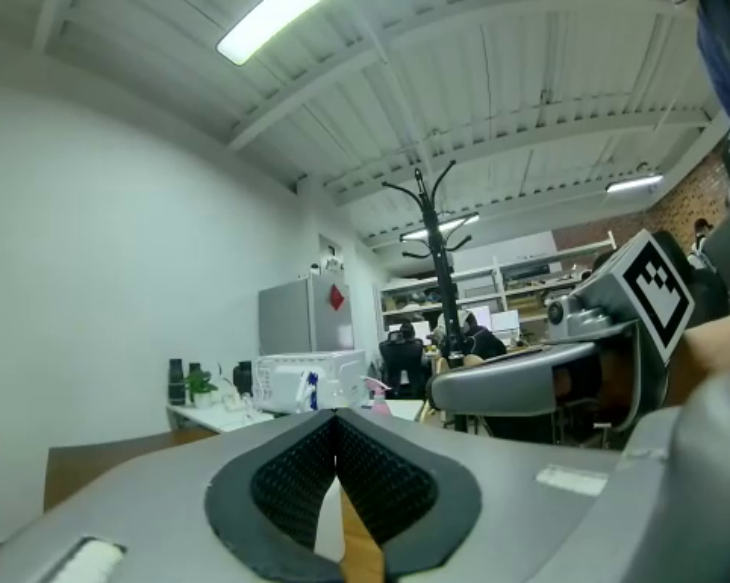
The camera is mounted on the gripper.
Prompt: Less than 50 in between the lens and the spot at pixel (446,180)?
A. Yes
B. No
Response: B

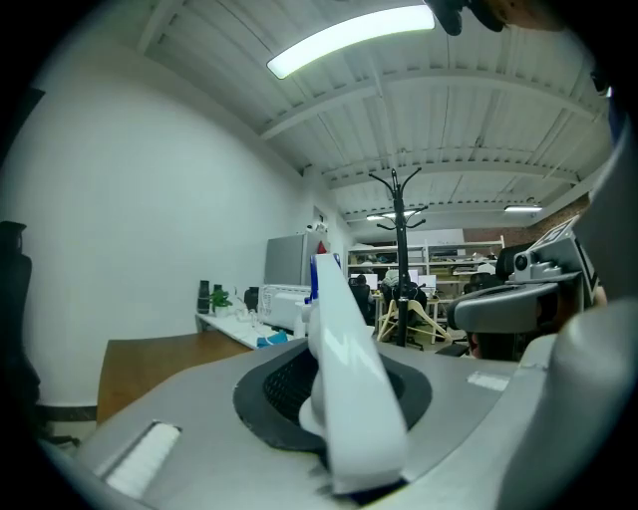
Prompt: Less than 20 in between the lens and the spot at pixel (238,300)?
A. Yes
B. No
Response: B

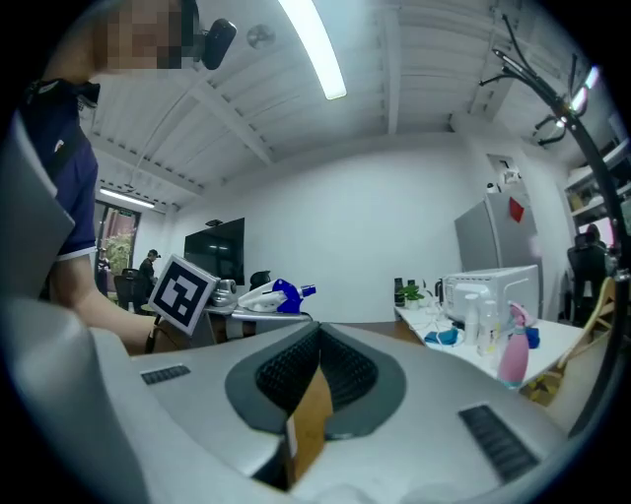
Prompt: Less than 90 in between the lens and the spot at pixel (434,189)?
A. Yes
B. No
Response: A

